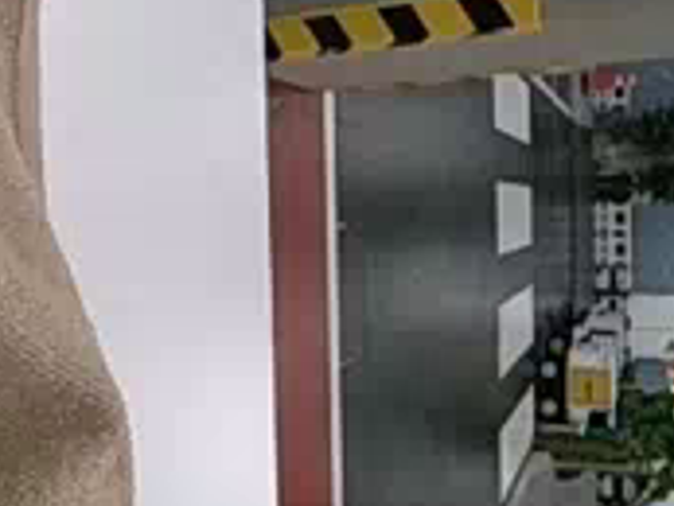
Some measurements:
> how much behind point (188, 289) is point (551, 33)
I need it in centimeters. A rough figure will do.
About 171 centimetres.
> how much behind point (173, 196) is point (337, 445)
I need it in centimeters. A rough figure will do.
About 276 centimetres.
> how much behind point (309, 153) is point (535, 476)
I need it in centimeters. A rough figure will do.
About 510 centimetres.
> Under 1000 centimetres from the camera, point (496, 422)? (Y/N)
Y.
> How far is point (173, 196) from point (309, 153)? I need it in centimeters. A rough figure will do.
About 252 centimetres.
